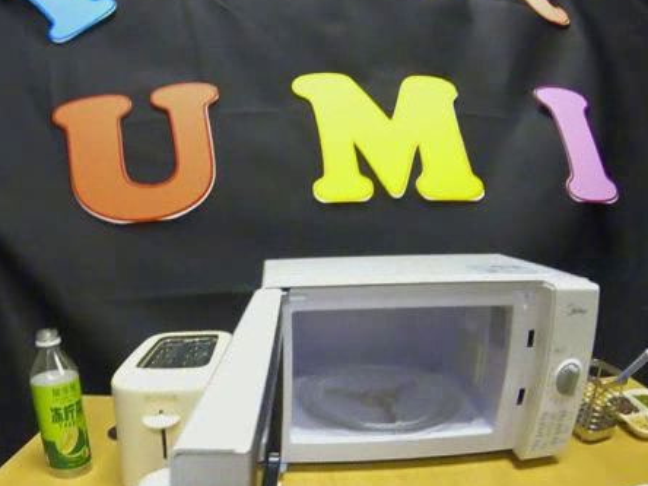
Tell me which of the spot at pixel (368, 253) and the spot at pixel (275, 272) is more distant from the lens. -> The spot at pixel (368, 253).
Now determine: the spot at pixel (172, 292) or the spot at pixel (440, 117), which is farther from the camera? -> The spot at pixel (440, 117).
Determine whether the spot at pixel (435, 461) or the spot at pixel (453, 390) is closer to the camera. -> The spot at pixel (435, 461).
